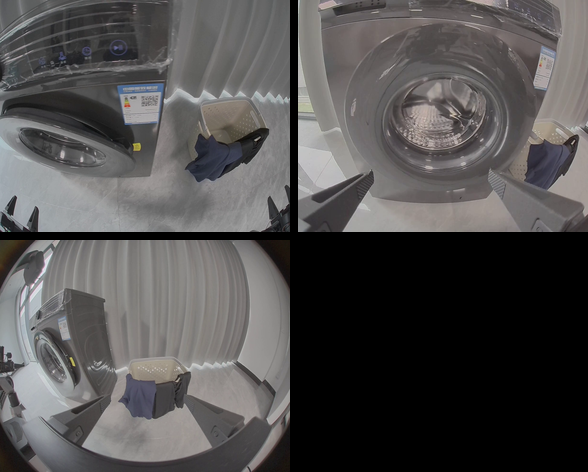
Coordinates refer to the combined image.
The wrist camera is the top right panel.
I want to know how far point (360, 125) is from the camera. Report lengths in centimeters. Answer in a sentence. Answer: From the lens, point (360, 125) is about 25.6 cm away.
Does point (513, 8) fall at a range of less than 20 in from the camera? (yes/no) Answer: yes
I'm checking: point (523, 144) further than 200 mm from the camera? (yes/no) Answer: yes
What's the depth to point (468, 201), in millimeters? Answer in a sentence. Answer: The distance between the lens and point (468, 201) is 586 mm.
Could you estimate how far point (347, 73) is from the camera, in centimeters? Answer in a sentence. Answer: Point (347, 73) appears at a camera distance of 22.2 cm.
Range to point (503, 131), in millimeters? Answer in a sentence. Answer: Point (503, 131) has a depth from the camera of 322 mm.
